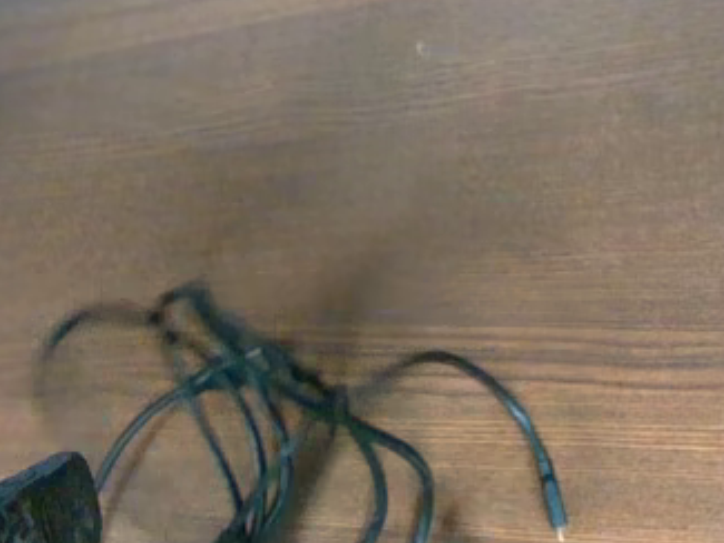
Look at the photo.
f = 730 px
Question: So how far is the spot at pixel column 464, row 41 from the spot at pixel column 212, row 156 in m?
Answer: Roughly 0.185 m in a straight line.

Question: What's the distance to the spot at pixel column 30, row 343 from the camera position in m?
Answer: The camera is 0.499 m from the spot at pixel column 30, row 343.

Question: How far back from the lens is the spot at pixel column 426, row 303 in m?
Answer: Maybe 0.391 m.

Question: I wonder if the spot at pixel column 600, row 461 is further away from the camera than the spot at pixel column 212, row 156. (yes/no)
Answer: no

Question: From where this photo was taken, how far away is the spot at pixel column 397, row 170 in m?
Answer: Approximately 0.434 m.

